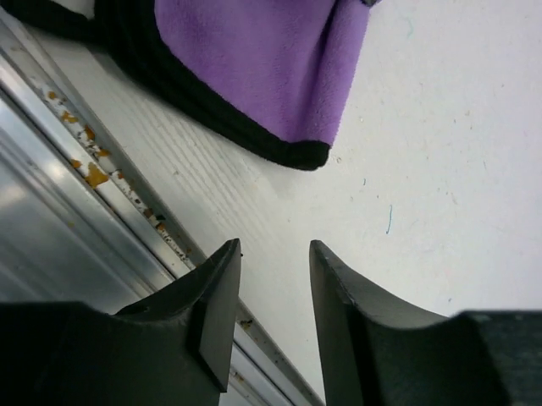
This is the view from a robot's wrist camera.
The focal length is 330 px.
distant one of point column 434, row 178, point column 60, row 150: point column 434, row 178
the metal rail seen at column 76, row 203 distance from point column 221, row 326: 0.107 m
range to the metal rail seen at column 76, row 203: 0.159 m
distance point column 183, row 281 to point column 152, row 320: 0.036 m
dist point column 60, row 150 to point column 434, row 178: 0.281 m
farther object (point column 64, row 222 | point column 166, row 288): point column 64, row 222
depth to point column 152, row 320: 0.061 m
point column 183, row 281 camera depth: 0.096 m
